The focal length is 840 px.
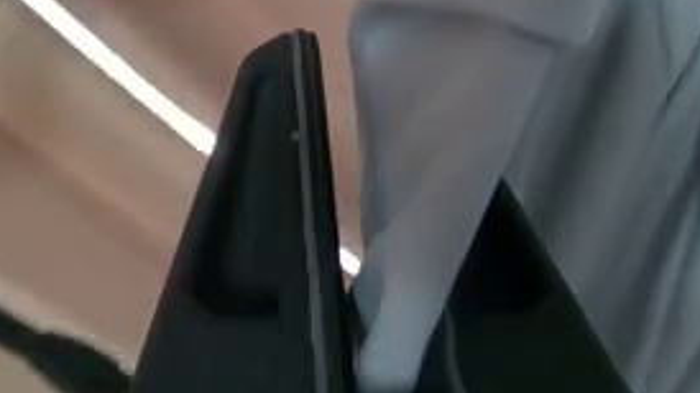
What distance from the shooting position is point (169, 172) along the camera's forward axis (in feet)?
2.28

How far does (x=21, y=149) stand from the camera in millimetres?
622

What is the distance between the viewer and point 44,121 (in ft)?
2.02

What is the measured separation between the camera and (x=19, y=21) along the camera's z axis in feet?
1.84

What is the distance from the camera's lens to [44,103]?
0.61 m

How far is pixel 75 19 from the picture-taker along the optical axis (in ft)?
1.90

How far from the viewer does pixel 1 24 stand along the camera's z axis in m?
0.56

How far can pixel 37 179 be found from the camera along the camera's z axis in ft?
2.12
